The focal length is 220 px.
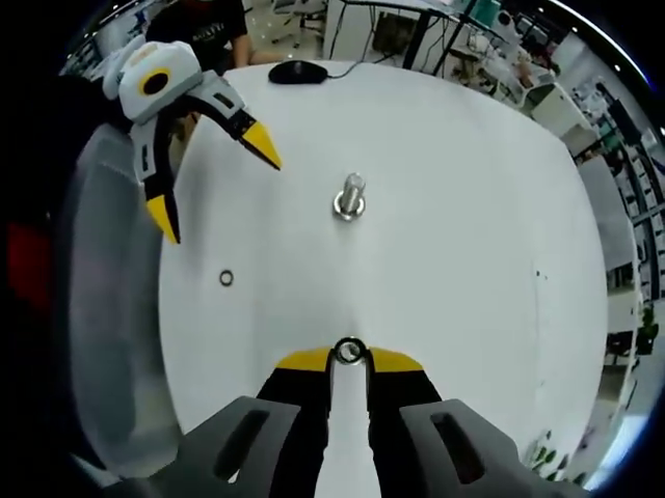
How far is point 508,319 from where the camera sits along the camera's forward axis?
24.8 centimetres

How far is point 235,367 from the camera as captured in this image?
0.665ft

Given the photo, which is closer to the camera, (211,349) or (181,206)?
(211,349)

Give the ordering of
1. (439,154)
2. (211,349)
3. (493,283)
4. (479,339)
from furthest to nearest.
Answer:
(439,154) > (493,283) > (479,339) > (211,349)

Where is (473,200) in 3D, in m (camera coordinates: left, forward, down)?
(-0.201, 0.284, -0.080)

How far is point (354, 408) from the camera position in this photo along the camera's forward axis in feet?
0.673

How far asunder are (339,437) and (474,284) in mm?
258

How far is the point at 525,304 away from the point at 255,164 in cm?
45.8

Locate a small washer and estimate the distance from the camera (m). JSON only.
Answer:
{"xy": [349, 350], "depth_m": 0.127}

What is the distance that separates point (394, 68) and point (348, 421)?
64.1 cm

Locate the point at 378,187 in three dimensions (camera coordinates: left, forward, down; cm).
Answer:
(-4.8, 27.0, -8.5)

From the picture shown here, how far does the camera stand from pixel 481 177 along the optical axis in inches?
11.76

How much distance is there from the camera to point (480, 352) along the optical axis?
0.233 metres

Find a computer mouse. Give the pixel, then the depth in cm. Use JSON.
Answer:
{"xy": [296, 72], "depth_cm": 29.2}

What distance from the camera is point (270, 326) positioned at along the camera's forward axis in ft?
0.717

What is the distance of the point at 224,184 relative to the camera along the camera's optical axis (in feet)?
0.823

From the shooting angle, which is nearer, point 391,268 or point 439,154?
point 391,268

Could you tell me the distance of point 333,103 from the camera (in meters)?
0.303

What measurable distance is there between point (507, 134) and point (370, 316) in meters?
0.520
